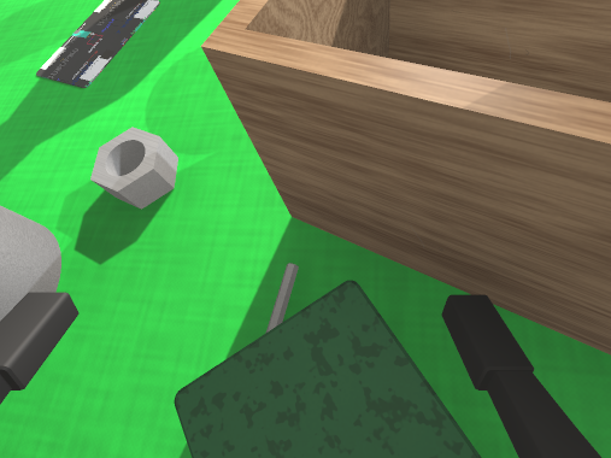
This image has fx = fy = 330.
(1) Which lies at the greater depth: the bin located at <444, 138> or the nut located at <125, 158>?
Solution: the nut
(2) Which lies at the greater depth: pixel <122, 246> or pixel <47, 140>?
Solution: pixel <47, 140>
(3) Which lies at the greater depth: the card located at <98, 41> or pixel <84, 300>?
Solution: the card located at <98, 41>
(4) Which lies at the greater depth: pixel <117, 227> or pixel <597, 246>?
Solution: pixel <117, 227>
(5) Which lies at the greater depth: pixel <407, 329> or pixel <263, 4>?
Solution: pixel <407, 329>
